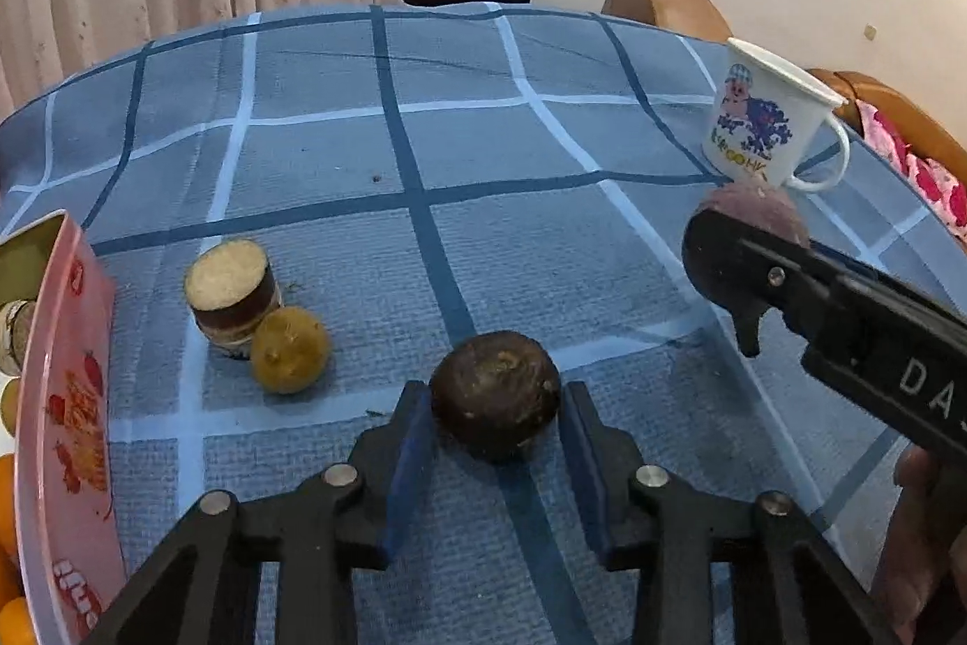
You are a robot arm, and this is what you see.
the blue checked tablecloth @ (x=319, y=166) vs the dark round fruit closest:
the dark round fruit
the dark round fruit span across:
36 millimeters
